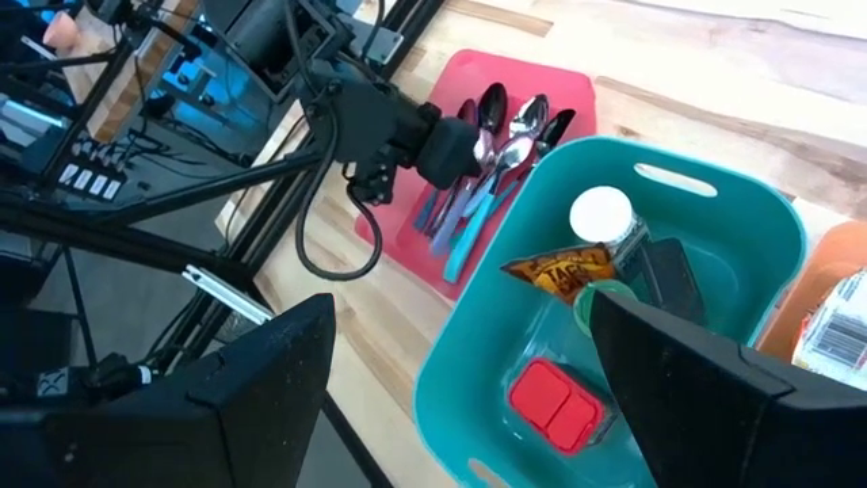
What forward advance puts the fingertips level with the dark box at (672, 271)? 19.3cm.
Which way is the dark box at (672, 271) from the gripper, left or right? Right.
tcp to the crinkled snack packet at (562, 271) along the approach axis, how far 23.1cm.
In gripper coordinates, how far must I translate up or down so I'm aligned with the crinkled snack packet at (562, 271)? 9.3cm down.
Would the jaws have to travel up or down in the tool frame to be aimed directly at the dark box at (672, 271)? Down.
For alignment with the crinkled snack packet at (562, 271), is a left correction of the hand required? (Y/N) N.
